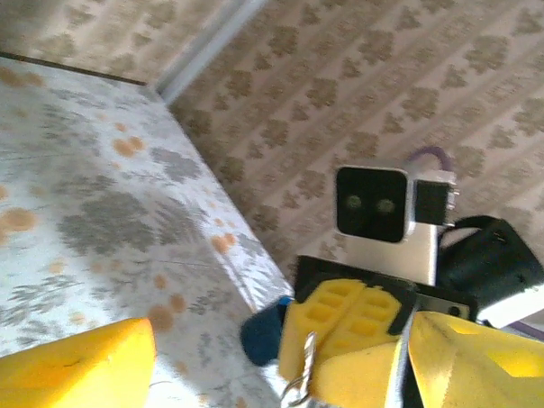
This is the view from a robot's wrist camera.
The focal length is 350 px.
Prompt: please estimate depth for the surface at (320, 357)
Measure in metres.
Response: The depth of the surface at (320, 357) is 0.128 metres.

Prompt: The surface at (279, 167) nearer to the lens than the surface at (499, 204)?
Response: No

Prompt: Does the camera see the surface at (306, 231) at a greater distance than the surface at (177, 282)?
Response: Yes

